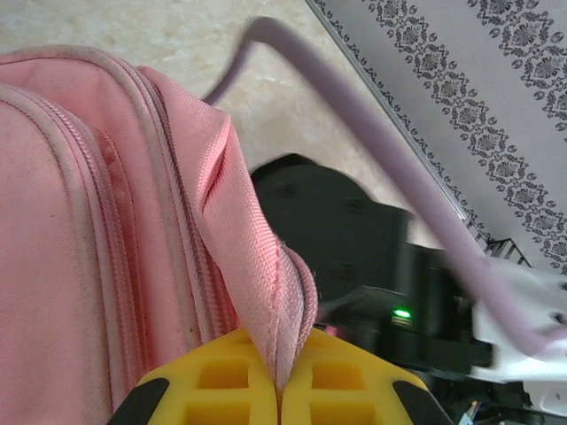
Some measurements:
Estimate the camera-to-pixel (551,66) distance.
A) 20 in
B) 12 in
A
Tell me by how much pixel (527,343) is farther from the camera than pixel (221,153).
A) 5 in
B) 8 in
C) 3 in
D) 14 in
C
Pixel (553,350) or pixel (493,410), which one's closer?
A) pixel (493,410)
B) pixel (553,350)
B
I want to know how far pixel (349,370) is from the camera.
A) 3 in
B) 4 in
A
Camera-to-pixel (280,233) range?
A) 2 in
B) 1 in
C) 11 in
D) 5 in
D
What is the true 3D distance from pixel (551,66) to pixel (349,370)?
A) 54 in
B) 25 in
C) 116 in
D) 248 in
B
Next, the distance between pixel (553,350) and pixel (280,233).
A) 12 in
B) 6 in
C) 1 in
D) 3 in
B
